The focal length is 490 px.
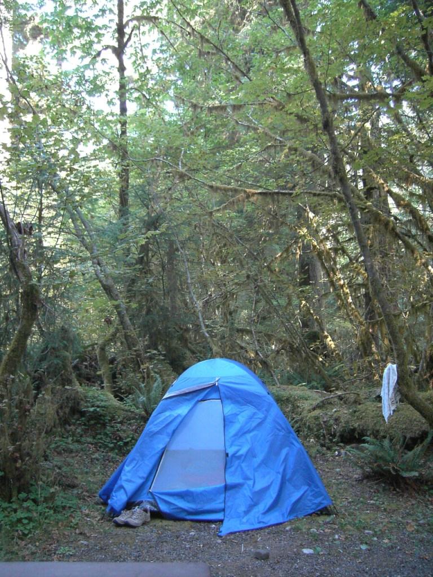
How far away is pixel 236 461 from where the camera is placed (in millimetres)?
5438

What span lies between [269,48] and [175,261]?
5304mm

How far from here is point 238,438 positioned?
18.4 ft

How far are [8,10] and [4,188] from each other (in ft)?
10.3

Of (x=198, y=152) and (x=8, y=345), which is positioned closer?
(x=8, y=345)

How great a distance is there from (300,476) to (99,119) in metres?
9.06

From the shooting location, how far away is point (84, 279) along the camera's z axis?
27.7ft

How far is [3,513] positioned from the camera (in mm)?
4609

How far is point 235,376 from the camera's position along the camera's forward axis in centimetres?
616

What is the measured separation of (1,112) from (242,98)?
3.78 m

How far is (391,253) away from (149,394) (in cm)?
519

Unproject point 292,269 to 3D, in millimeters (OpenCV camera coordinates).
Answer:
(2141, -533, 13820)

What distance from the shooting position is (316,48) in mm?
8078

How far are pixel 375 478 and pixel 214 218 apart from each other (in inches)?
281

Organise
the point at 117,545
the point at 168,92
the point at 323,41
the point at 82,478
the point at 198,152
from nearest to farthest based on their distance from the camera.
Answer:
the point at 117,545 < the point at 82,478 < the point at 323,41 < the point at 198,152 < the point at 168,92

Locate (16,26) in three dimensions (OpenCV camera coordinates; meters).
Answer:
(-3.33, -4.38, 8.16)

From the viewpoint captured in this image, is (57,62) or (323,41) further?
(57,62)

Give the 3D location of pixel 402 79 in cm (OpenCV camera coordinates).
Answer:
(386, -434, 1014)

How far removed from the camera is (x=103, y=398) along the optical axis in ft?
29.4

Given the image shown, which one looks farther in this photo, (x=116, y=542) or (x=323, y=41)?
(x=323, y=41)

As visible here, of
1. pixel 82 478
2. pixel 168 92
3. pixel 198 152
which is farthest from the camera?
pixel 168 92

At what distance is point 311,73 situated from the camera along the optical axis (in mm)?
5723

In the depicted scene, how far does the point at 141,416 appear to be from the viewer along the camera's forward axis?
8648 millimetres
